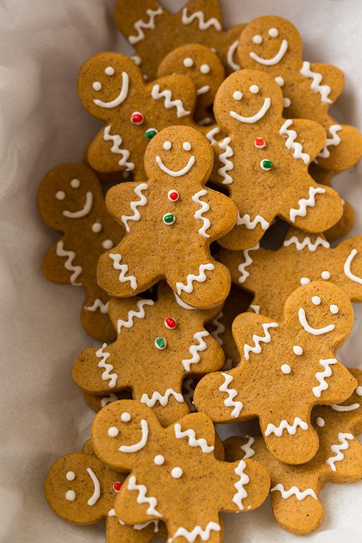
The scene depth at point x=320, y=44 is 54.2 centimetres.
In this image, the depth of the zigzag icing trim located at x=136, y=206 is roughly 49.9 centimetres.
The camera is separated from the white icing smile located at x=273, y=58 by 52.3 centimetres.
The distance between the lens and the gingerbread man cookie located at x=170, y=223 is 49.4 centimetres.
